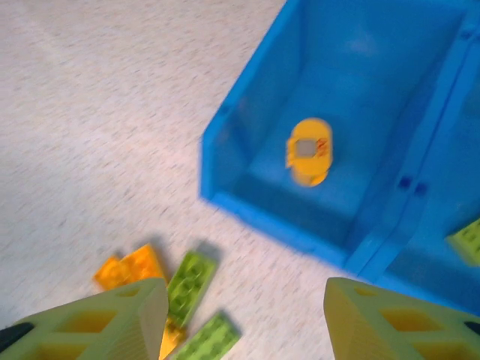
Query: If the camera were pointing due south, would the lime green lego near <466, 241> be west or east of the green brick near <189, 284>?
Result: West.
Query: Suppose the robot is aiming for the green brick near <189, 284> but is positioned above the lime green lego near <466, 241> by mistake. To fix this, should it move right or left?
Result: Left.
